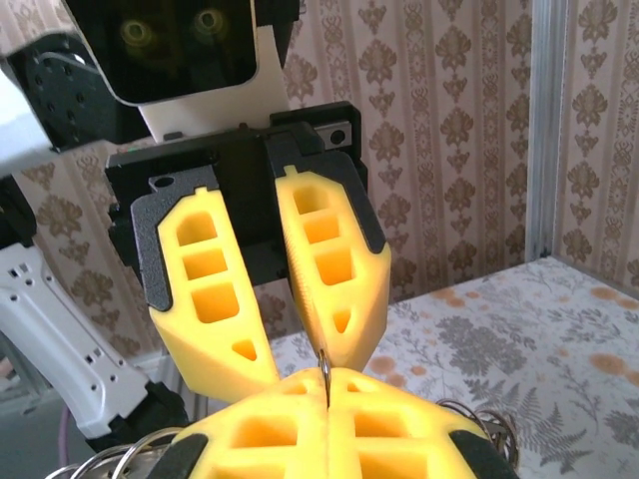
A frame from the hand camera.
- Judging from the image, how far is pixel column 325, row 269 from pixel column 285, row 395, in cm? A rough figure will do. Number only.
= 4
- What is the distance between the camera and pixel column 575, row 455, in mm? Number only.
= 420
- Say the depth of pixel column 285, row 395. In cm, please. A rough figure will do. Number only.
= 8
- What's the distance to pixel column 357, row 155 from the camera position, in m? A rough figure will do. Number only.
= 0.16
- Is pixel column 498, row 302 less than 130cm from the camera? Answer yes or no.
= yes
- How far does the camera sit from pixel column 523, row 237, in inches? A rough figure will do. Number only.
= 34
